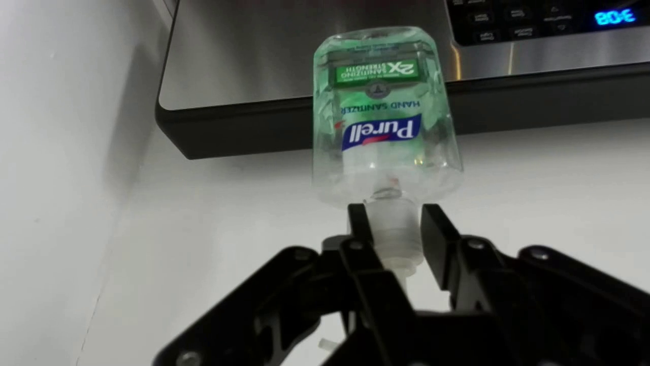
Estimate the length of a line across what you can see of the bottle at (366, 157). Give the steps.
True size ~ 7.0 cm
Endpoints: (313, 157), (460, 157)
Size in pixels = 460 - 313 = 147 px
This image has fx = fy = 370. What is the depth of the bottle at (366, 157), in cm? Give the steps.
Distance = focal length * true size / size in pixels = 370 * 7.0 / 147 = 17.6 cm
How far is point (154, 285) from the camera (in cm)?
33.9
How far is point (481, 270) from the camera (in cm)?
10.5
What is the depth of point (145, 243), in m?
0.365
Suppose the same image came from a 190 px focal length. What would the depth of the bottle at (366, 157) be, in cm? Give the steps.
Distance = focal length * true size / size in pixels = 190 * 7.0 / 147 = 9.0 cm
